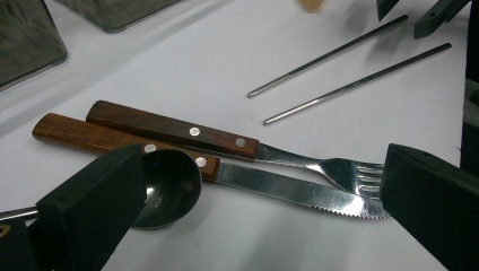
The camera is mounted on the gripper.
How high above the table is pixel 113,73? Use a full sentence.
Pixel 113,73 is 0.0 centimeters above the table.

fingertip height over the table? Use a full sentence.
The fingertips are 3.1 centimeters off the table.

